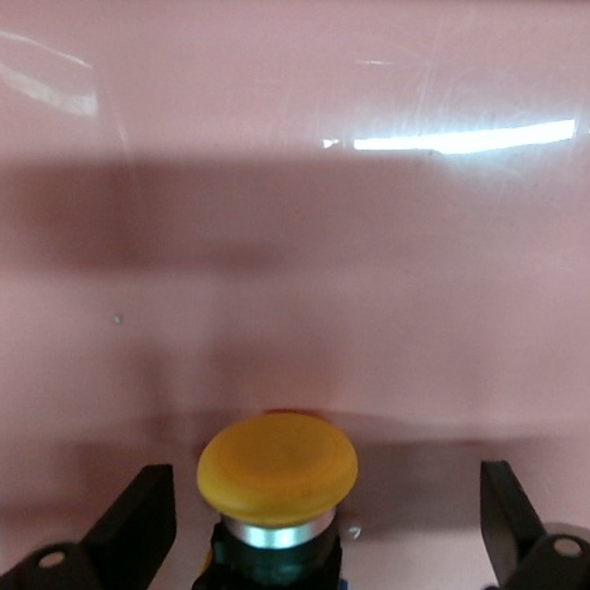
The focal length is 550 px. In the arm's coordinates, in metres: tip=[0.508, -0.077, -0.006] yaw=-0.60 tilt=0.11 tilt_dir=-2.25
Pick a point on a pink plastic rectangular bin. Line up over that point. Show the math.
Pink plastic rectangular bin: at (465, 196)
Spot straight below the gripper: (327, 474)
Error right in the image ≈ 0.037 m
Error up in the image ≈ 0.082 m
Image right, in the arm's axes = (cos(yaw), sin(yaw)) = (cos(-0.60), sin(-0.60)) = (0.825, -0.565)
Image up, in the arm's axes = (-sin(yaw), cos(yaw)) = (0.565, 0.825)
Move = error right · image right + error up · image up = 0.037 · (0.825, -0.565) + 0.082 · (0.565, 0.825) = (0.077, 0.047) m
Target = tip + move = (0.508, -0.077) + (0.077, 0.047) = (0.585, -0.030) m
Distance to move = √(0.077² + 0.047²) = 0.090 m
Lined up already (within 0.02 m)? 0.090 ≥ 0.02, so no
